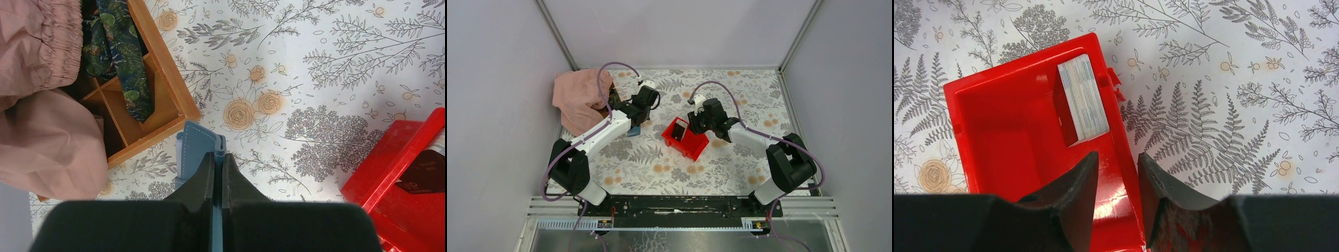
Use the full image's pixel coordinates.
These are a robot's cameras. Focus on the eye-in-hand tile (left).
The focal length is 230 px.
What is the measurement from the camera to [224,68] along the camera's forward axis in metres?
0.288

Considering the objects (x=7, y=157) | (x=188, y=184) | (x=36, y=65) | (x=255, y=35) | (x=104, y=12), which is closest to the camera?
(x=188, y=184)

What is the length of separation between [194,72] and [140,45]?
0.239ft

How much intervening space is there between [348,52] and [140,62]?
23.8cm

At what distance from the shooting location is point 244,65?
0.282 metres

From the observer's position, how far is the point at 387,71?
0.244m

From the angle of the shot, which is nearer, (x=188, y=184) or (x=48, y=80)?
(x=188, y=184)

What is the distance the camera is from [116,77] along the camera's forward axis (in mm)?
269

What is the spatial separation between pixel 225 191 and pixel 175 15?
286mm

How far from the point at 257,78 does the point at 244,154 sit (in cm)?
9.6

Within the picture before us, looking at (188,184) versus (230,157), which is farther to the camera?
(230,157)

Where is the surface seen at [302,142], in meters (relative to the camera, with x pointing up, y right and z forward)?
(-0.016, 0.095, 0.271)

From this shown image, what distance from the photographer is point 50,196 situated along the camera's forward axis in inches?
10.03

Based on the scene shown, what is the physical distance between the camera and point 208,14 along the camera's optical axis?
28.9cm

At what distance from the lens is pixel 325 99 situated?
261mm

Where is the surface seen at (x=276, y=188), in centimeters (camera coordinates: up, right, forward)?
(-7.6, 6.6, 28.2)

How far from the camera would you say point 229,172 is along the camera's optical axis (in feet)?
0.346
